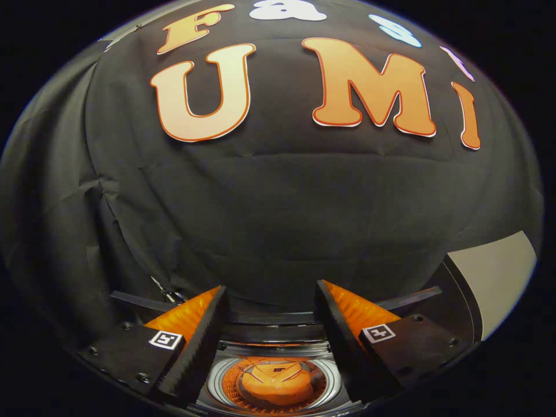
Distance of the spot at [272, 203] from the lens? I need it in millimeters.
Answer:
505 millimeters
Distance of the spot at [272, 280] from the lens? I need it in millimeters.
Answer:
617 millimeters
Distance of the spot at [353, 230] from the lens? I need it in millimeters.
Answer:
509 millimeters
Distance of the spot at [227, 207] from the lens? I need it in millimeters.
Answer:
526 millimeters
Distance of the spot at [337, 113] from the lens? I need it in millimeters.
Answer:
390 millimeters
